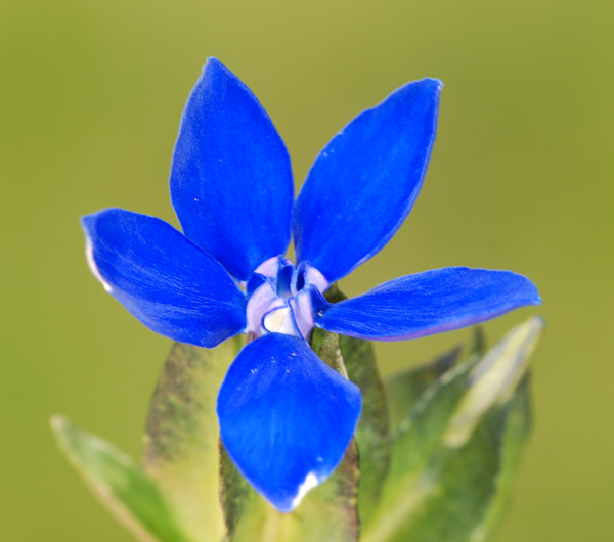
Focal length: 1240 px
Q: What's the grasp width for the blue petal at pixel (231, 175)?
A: 0.2 inches
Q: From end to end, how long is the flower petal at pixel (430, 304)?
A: 0.4 inches
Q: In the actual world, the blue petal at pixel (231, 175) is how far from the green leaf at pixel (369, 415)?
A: 0.5 inches
